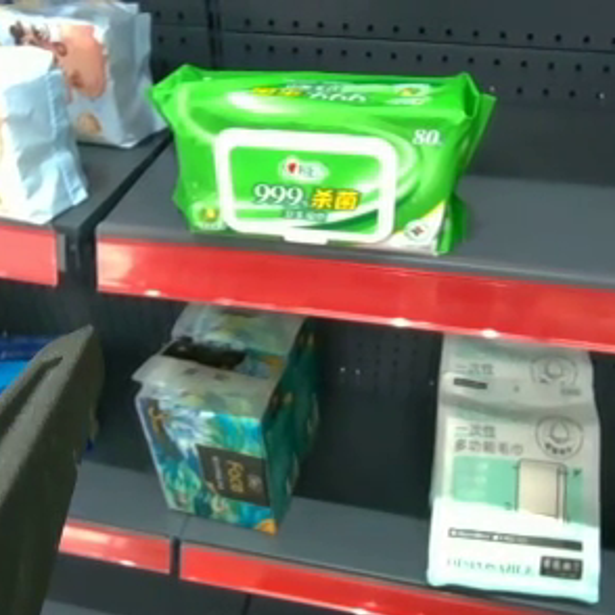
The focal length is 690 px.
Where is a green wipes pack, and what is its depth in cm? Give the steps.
Location: (321, 157)
Endpoints: (177, 159), (468, 164)
Size in the image = √((468 - 177)² + (164 - 159)²) = 291 px
Real size ≈ 18.1 cm
Depth = focal length · real size / size in the image = 690 · 18.1 / 291 = 42.9 cm
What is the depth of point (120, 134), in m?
0.571
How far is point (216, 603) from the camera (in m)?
1.027
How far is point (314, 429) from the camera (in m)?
0.832
